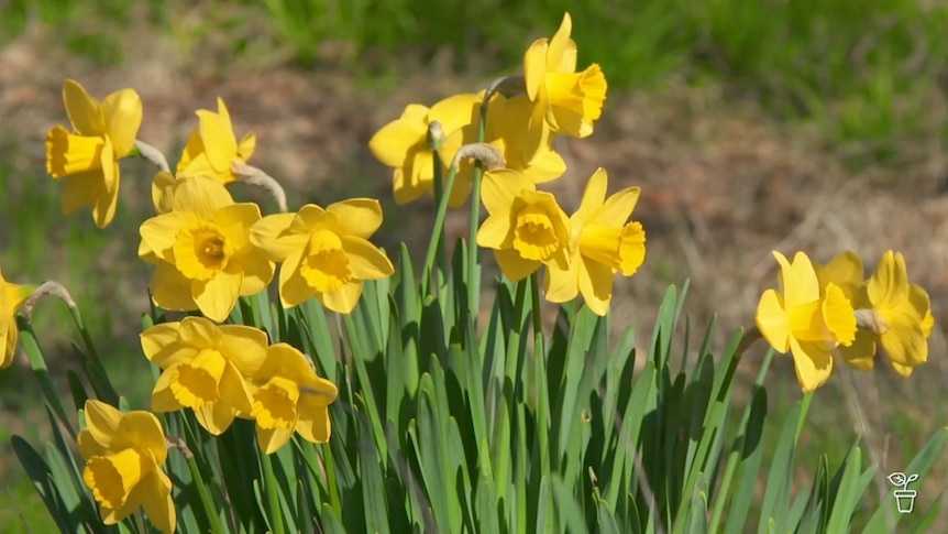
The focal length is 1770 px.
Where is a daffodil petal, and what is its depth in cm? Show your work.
Location: (218, 138)
Edge pixels: (218, 98), (223, 172)
Apparent size = √((223 − 218)² + (172 − 98)²) = 74 px
Real size ≈ 4.9 cm
Distance = focal length × real size / apparent size = 1770 × 4.9 / 74 = 117.2 cm
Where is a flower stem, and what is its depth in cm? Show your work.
Location: (474, 225)
Edge pixels: (474, 324), (485, 95)
Apparent size = √((485 − 474)² + (324 − 95)²) = 229 px
Real size ≈ 15.3 cm
Distance = focal length × real size / apparent size = 1770 × 15.3 / 229 = 118.3 cm
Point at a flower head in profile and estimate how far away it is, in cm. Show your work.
Location: (92, 149)
Edge pixels: (96, 225), (107, 96)
Apparent size = √((107 − 96)² + (225 − 96)²) = 129 px
Real size ≈ 8.3 cm
Distance = focal length × real size / apparent size = 1770 × 8.3 / 129 = 113.9 cm
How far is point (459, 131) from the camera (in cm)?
115.3
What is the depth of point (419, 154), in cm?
117.9
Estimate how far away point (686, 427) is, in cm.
117.5
